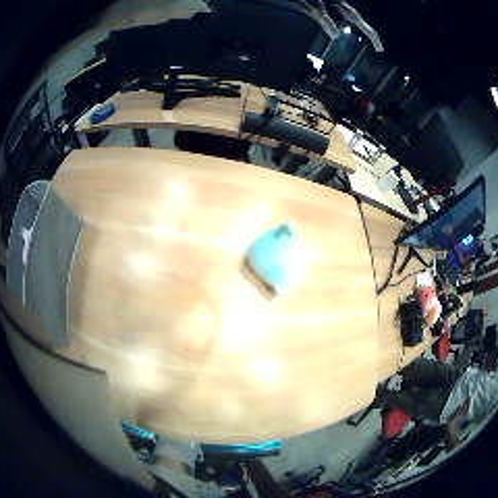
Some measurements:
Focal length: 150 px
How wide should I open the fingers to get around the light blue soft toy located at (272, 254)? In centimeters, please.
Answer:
around 9.1 centimeters
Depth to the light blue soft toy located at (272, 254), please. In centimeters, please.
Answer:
around 27.0 centimeters
